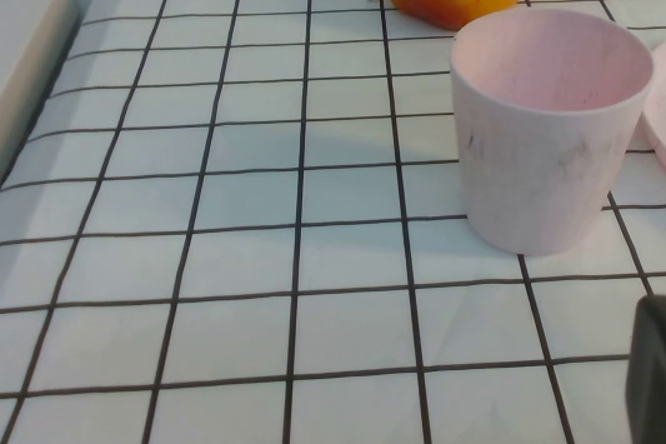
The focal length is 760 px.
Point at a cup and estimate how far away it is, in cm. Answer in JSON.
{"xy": [551, 83], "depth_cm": 33.8}
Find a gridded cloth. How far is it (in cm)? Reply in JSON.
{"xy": [243, 262], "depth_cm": 32.7}
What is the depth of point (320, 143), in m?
0.390
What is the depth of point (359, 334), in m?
0.297
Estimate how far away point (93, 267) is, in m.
0.326
